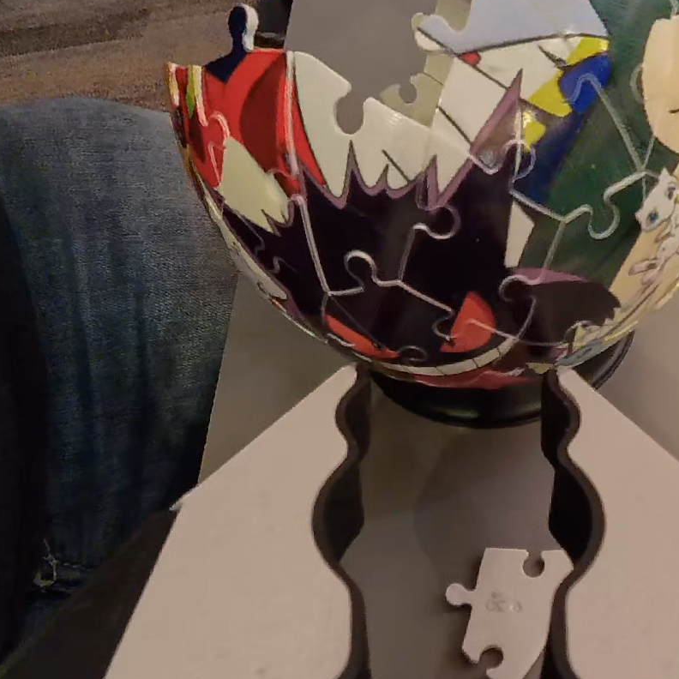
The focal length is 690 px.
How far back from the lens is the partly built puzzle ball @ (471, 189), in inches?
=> approximately 4.6 in
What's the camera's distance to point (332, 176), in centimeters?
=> approximately 12.4 cm
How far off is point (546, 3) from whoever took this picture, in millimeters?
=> approximately 112 mm
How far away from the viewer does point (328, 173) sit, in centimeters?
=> approximately 12.4 cm
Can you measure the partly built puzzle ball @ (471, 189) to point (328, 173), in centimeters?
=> approximately 2.4 cm
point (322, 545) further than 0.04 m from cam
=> yes
